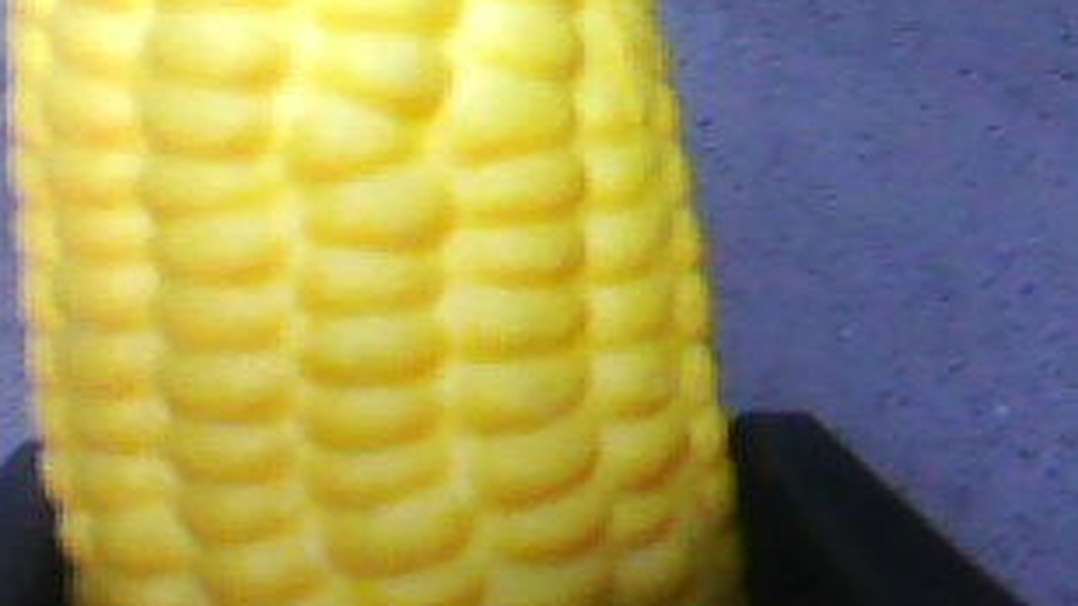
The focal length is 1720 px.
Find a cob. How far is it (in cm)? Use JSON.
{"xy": [362, 243], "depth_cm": 8.9}
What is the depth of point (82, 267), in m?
0.10
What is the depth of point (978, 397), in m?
0.48
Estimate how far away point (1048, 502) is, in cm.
45.6
